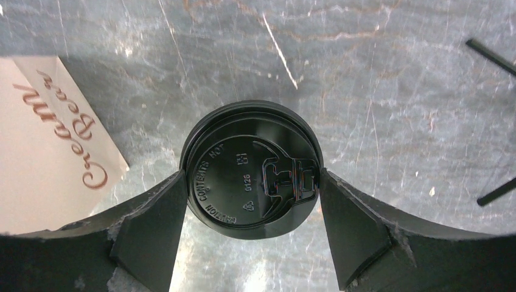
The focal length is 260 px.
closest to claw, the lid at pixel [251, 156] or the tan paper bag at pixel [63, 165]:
the lid
